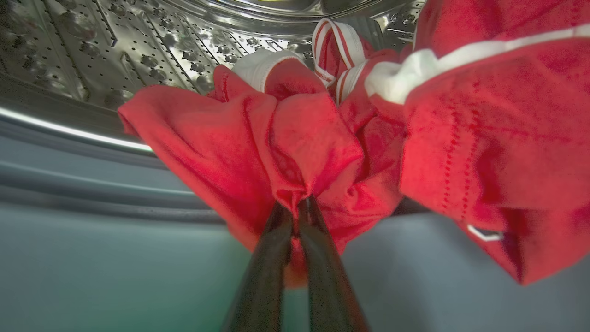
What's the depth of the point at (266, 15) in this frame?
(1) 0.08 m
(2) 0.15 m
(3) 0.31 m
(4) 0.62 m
(3) 0.31 m
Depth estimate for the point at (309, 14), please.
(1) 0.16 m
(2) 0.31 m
(2) 0.31 m
